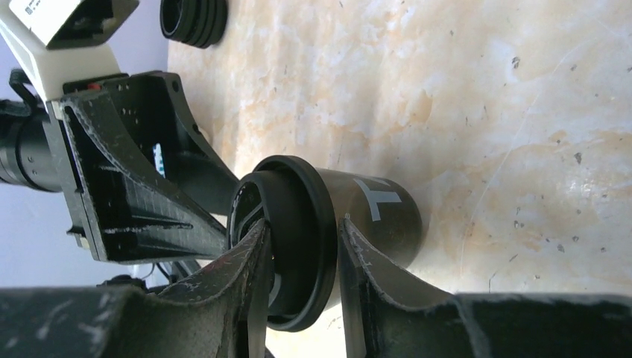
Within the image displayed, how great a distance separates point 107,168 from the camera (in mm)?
178

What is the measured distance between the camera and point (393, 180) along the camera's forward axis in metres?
0.23

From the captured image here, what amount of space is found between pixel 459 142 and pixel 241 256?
14.8 centimetres

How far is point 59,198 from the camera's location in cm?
68.9

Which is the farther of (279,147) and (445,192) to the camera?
(279,147)

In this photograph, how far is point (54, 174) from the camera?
19.0cm

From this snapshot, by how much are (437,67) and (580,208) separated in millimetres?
109

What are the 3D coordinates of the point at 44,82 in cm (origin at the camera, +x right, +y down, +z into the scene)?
(-13.5, -4.9, 15.8)

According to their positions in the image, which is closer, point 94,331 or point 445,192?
point 94,331

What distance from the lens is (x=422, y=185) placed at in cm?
20.9

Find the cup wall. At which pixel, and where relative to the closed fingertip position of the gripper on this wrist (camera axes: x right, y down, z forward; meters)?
(376, 212), offset (0.036, -0.003, 0.025)

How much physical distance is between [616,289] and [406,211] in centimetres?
9.8

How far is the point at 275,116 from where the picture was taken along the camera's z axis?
13.86 inches

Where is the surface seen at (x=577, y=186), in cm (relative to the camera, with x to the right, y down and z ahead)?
(11.9, 0.3, 14.5)

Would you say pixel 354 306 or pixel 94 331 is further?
pixel 354 306

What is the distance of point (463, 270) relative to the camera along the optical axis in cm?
18.8

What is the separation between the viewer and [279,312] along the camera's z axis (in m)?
0.15

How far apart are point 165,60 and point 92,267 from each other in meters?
0.52
